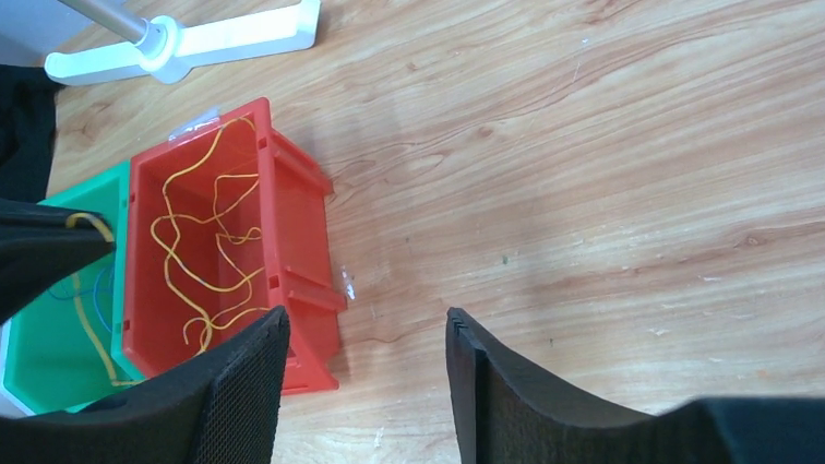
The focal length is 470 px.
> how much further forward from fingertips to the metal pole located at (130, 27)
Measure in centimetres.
That'd be 34.5 centimetres.
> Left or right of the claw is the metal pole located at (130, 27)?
I'd say left.
